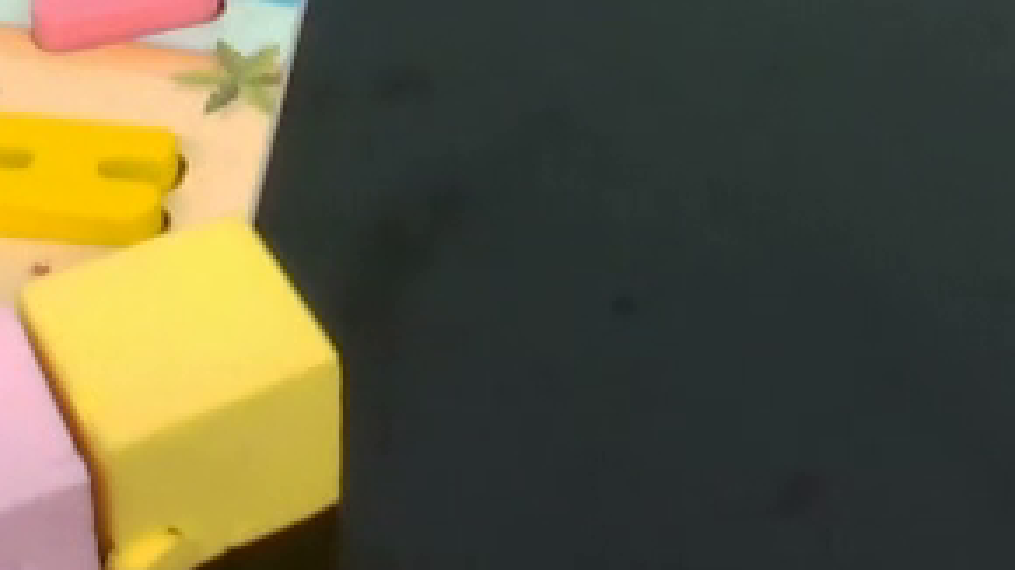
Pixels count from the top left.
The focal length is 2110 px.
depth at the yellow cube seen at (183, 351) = 0.29 m.
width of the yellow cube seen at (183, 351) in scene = 0.04 m.
